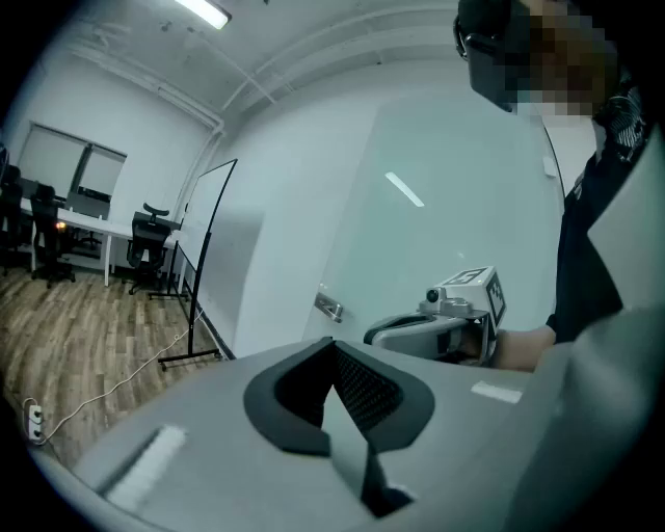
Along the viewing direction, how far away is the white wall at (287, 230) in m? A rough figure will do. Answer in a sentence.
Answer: In this image, the depth of the white wall at (287, 230) is roughly 1.0 m.
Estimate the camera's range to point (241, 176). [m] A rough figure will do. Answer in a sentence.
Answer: Point (241, 176) appears at a camera distance of 1.6 m.
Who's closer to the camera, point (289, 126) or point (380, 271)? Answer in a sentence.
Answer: Between point (289, 126) and point (380, 271), the one closer to the camera is point (380, 271).
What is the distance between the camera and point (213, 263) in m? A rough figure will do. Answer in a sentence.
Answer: The camera is separated from point (213, 263) by 1.6 m.
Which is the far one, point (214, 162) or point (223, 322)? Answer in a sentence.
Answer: Of point (214, 162) and point (223, 322), the more remote from the camera is point (214, 162).
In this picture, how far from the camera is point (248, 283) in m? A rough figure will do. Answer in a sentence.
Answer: Relative to the camera, point (248, 283) sits at a depth of 1.2 m.
